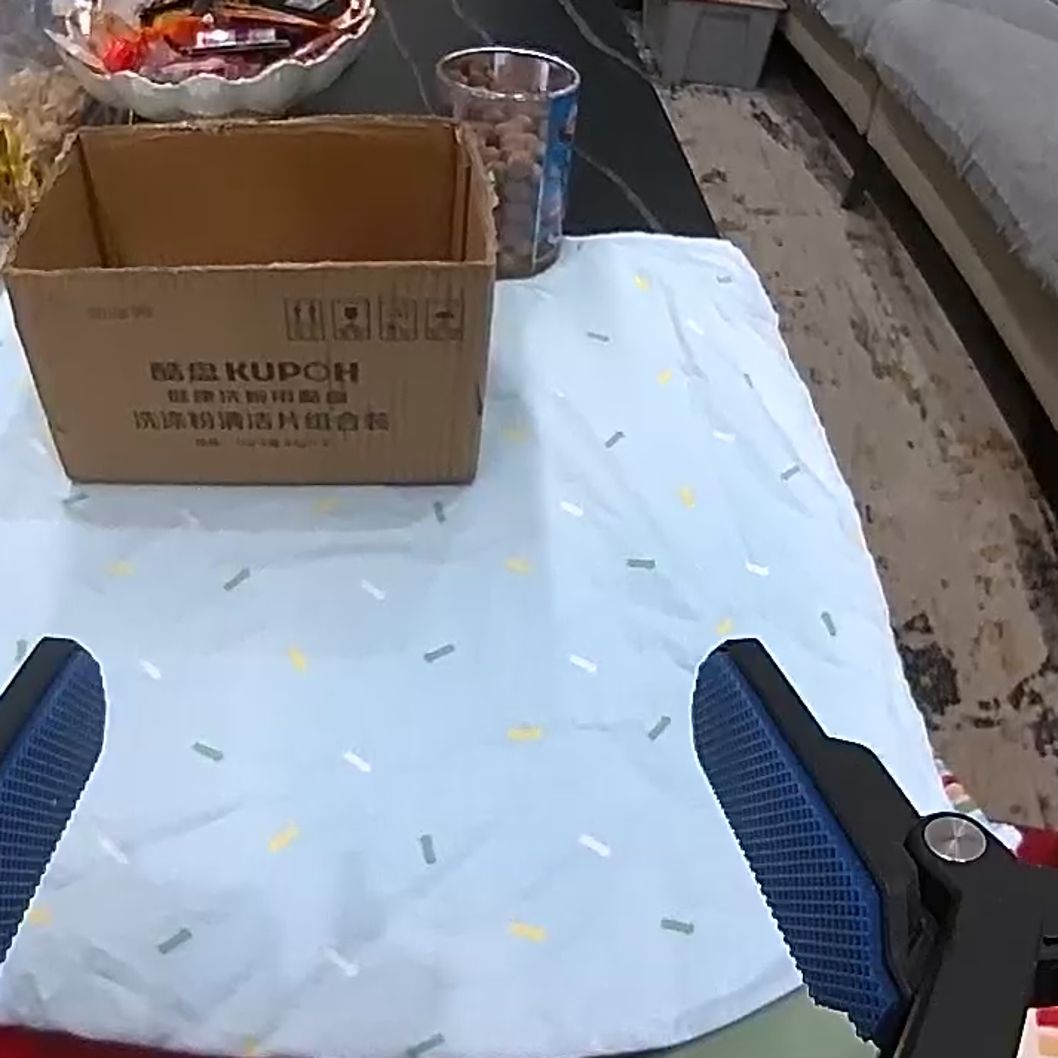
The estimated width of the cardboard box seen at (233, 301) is 0.23 metres.
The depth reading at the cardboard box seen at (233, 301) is 0.41 metres.
